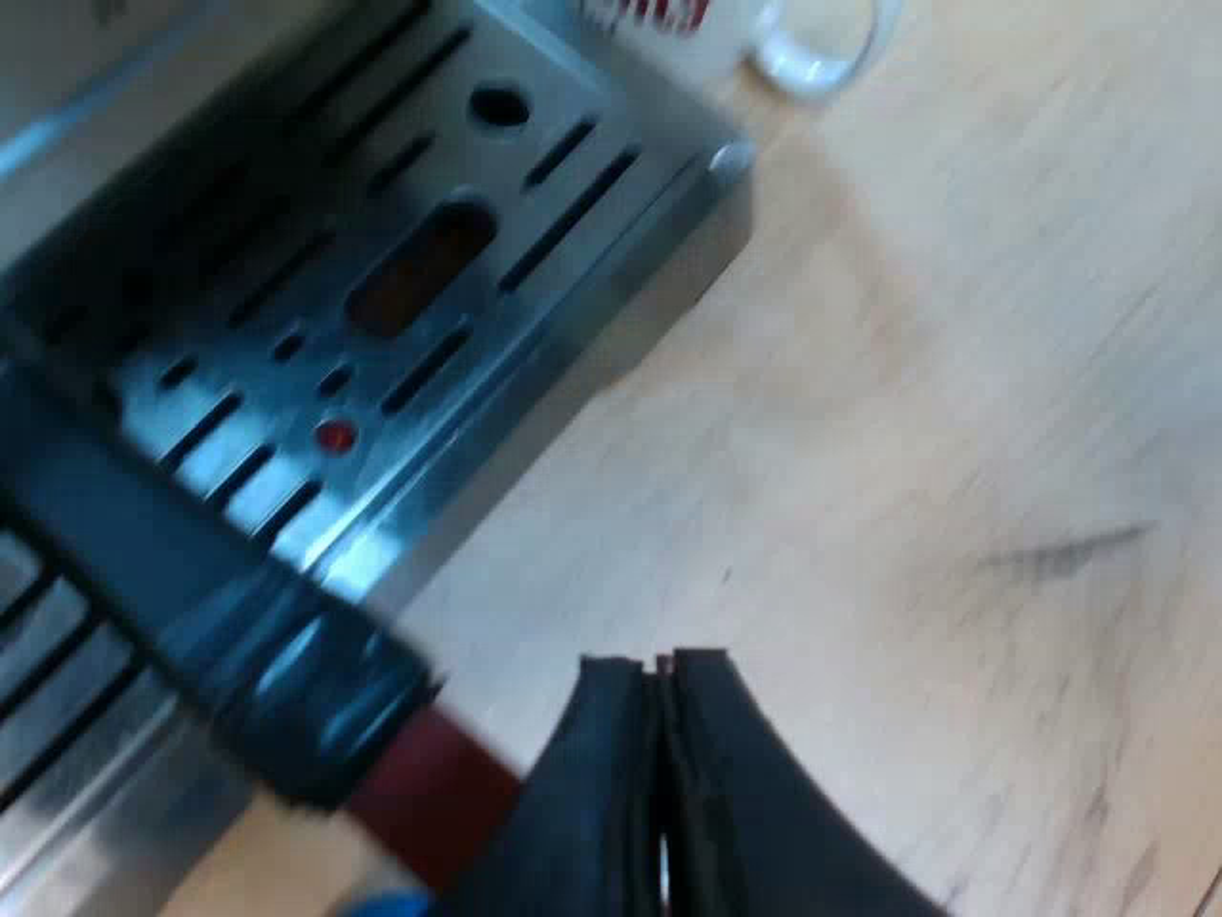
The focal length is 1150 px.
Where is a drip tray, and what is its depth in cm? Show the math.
Location: (333, 304)
Endpoints: (232, 91), (569, 417)
Size in the image = √((569 − 232)² + (417 − 91)²) = 469 px
True size ≈ 13.3 cm
Depth = focal length × true size / size in the image = 1150 × 13.3 / 469 = 32.6 cm
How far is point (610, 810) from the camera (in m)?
0.086
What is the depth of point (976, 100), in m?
0.449
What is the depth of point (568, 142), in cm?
34.7
